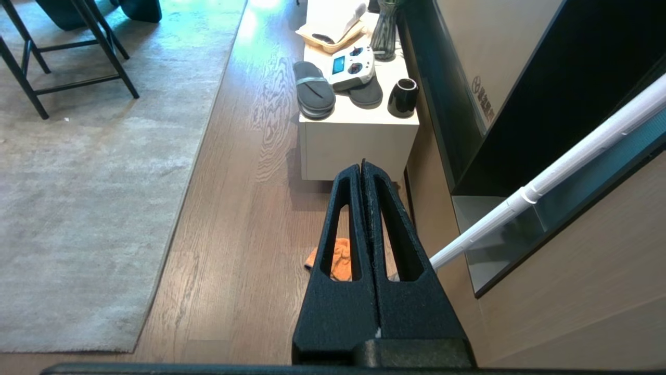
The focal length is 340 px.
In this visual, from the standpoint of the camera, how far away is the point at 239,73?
72.34 inches

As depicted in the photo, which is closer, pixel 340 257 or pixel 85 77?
pixel 340 257

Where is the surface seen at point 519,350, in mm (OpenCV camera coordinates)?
(378, 328, 658)

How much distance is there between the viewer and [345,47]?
1.29 meters

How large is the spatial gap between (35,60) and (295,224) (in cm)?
178.3

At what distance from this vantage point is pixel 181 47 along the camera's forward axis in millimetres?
1956

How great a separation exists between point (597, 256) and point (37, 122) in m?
2.09

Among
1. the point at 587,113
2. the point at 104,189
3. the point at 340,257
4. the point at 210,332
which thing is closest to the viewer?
the point at 587,113

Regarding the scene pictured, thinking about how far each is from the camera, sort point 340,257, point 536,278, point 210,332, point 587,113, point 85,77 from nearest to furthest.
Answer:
point 536,278 < point 587,113 < point 210,332 < point 340,257 < point 85,77

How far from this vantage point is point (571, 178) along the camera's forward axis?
0.80 metres

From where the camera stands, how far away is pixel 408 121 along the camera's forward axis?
1073 mm

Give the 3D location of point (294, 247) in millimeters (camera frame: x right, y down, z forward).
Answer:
(-136, 223, 1229)

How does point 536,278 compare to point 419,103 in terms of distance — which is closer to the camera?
point 536,278

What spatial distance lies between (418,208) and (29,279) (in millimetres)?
1356

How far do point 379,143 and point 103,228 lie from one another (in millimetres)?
1060

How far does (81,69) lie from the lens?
178.2cm

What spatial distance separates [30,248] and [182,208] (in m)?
0.52

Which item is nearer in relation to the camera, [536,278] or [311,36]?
[536,278]

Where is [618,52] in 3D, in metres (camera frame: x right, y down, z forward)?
(0.542, -0.253, 0.617)

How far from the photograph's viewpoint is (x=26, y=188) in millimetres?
1323

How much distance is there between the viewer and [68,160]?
1.42 metres

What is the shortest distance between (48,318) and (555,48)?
1526 millimetres

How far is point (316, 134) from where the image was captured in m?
1.10
